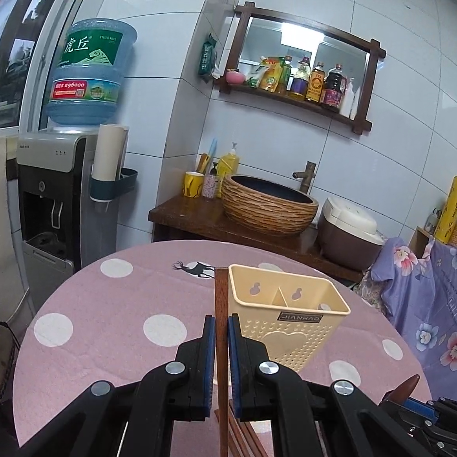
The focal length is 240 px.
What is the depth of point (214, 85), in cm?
94.1
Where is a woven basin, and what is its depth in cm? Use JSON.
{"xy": [269, 209], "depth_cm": 75.4}
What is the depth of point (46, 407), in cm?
18.9
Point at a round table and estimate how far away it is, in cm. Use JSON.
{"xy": [96, 307], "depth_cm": 36.2}
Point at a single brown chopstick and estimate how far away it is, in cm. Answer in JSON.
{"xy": [220, 311], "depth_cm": 12.2}
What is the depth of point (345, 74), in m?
0.741
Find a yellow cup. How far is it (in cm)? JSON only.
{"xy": [193, 184], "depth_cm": 101.5}
